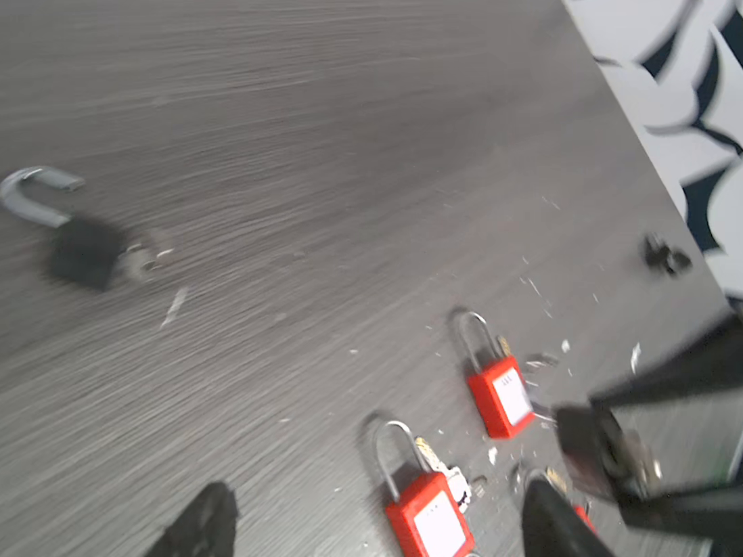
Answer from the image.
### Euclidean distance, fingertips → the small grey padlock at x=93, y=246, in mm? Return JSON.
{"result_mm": 203}

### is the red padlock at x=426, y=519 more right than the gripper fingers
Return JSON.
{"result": true}

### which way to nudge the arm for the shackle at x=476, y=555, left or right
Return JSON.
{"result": "right"}

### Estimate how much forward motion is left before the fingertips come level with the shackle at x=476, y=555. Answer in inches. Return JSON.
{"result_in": 4.7}

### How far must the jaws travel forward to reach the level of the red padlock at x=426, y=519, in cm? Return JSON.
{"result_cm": 11.2}

